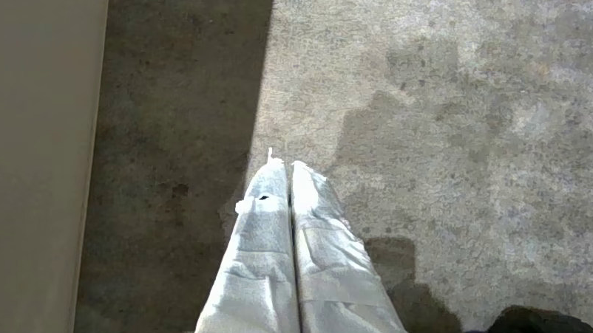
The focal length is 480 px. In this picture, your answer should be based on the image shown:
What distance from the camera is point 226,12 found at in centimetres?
52.0

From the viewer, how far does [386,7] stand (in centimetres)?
53.9

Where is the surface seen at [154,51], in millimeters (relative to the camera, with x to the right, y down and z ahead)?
(-155, -124, 514)

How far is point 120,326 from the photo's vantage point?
538mm

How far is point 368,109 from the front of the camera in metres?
0.546

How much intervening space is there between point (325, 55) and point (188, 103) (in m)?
0.158

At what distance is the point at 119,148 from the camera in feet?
1.700

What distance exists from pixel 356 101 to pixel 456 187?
5.94 inches

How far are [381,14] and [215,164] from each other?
0.241 m

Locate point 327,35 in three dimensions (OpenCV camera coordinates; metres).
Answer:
(0.031, -0.140, 0.534)

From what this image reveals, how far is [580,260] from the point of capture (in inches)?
23.20

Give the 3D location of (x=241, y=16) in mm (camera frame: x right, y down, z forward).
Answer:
(-61, -159, 523)

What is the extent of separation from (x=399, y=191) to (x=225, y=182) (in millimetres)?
197

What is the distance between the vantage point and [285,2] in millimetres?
527

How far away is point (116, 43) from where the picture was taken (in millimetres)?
509

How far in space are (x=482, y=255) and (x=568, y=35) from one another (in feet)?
0.839

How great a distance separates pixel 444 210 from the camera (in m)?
0.566

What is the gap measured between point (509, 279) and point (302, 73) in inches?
13.42
